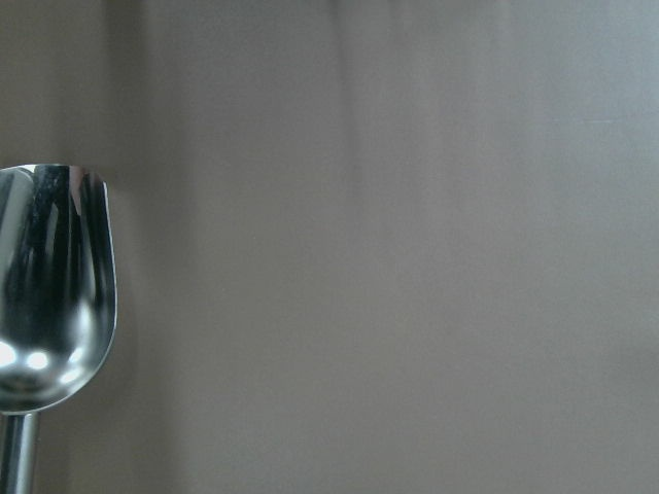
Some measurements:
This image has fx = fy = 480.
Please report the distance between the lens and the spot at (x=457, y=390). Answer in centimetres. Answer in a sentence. The distance between the lens and the spot at (x=457, y=390) is 34.6 centimetres.
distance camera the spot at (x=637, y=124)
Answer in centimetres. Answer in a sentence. The estimated depth of the spot at (x=637, y=124) from the camera is 37.0 centimetres.
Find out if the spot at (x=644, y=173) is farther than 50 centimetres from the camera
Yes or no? no
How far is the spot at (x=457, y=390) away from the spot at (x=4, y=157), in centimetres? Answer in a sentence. Going straight from the spot at (x=457, y=390) to the spot at (x=4, y=157) covers 34.3 centimetres.
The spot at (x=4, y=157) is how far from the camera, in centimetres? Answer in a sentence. The distance between the lens and the spot at (x=4, y=157) is 30.2 centimetres.
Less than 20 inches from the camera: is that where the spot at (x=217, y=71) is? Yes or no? yes
